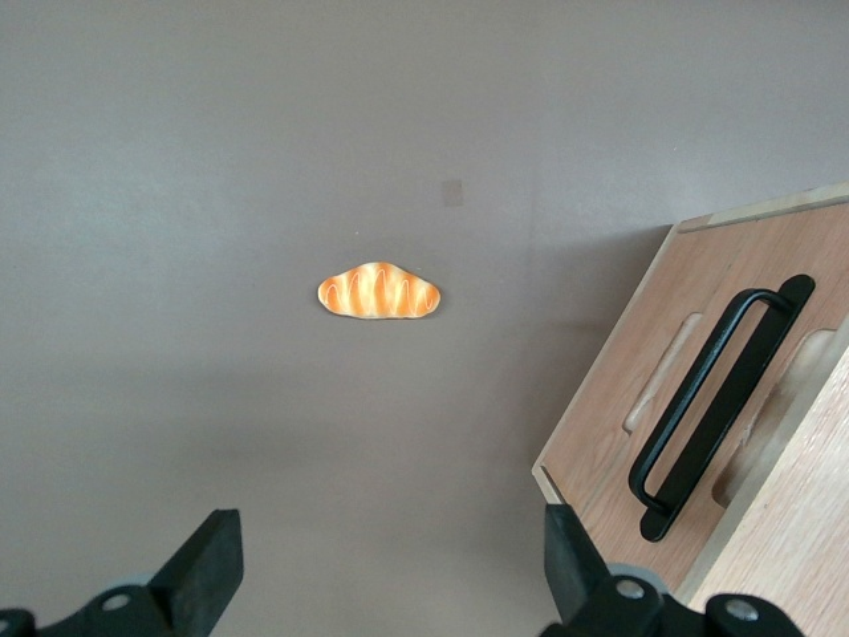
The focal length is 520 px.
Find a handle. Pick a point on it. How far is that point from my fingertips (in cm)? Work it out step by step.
Where the fingertips would meet: at (390, 491), depth ≈ 16.3 cm
Handle: at (785, 304), depth ≈ 34.1 cm
Ahead = object depth - fingertip depth = 34.1 - 16.3 = 17.8 cm
Right of the fingertips ≈ 25.1 cm
Down from the fingertips ≈ -6.7 cm
Total distance = √(ahead² + right² + down²) = √(17.8² + 25.1² + (-6.7)²) = 31.5 cm
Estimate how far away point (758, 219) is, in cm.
43.4
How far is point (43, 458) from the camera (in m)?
0.603
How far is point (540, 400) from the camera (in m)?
0.608
